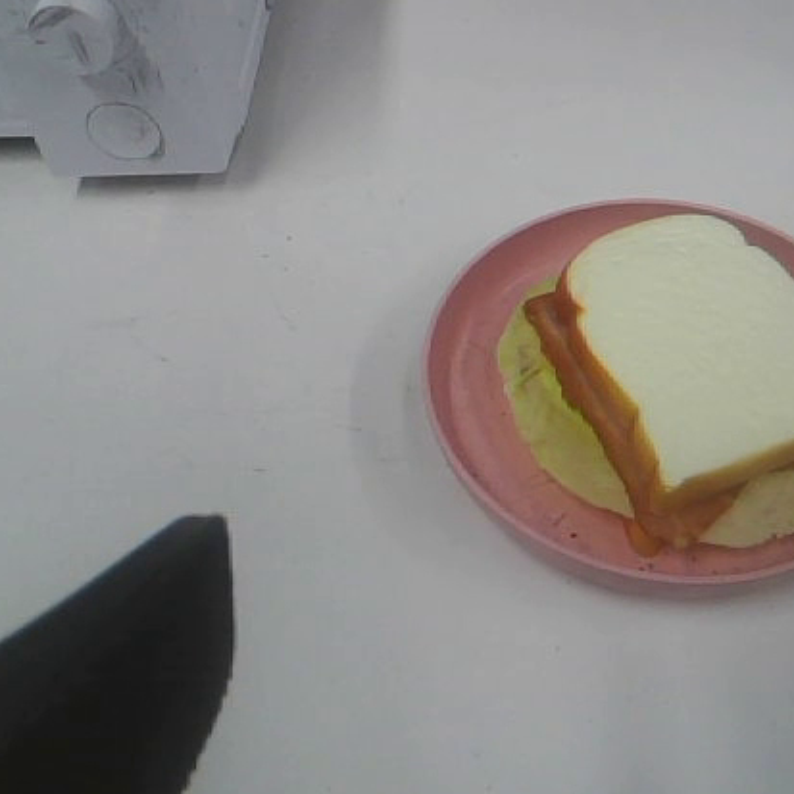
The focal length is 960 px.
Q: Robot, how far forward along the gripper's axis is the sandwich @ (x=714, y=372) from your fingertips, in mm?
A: roughly 252 mm
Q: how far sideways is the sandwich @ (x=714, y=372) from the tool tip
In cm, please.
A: right 7.9 cm
